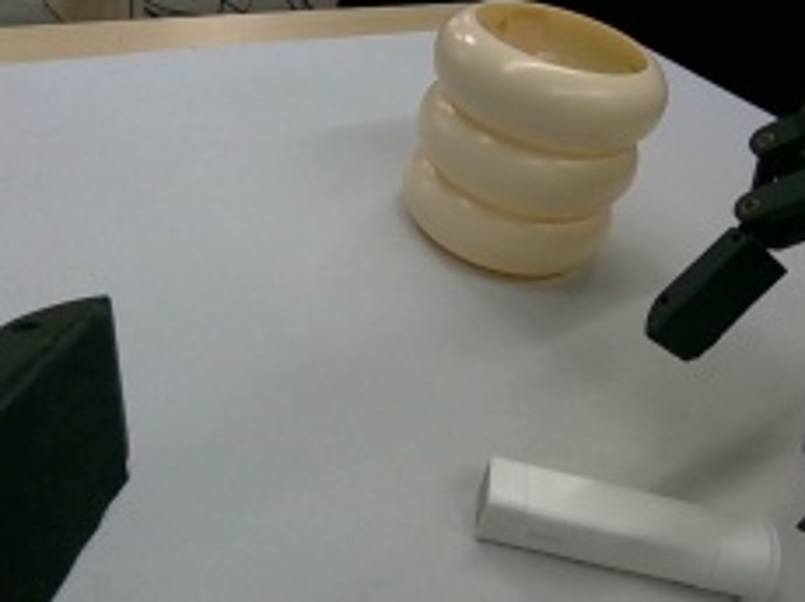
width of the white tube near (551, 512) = 2.3cm.
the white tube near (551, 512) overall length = 9.2cm.
